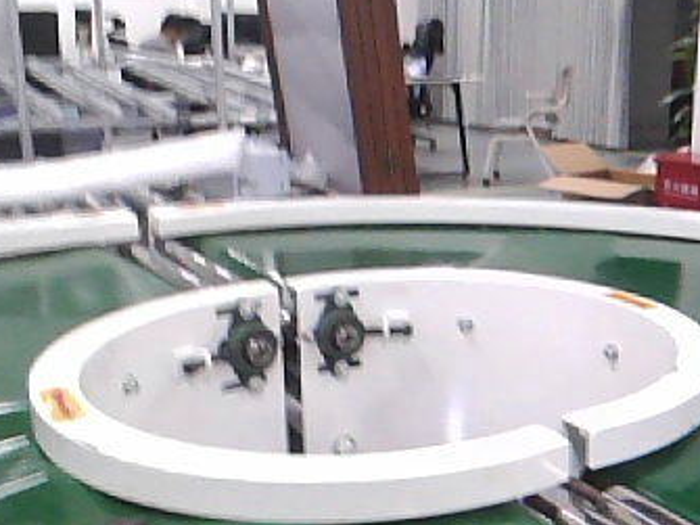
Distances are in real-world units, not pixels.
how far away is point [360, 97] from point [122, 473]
Best guess: 1.51 m.
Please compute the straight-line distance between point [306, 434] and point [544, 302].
Best guess: 0.33 m.
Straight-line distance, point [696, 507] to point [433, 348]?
~0.55 m
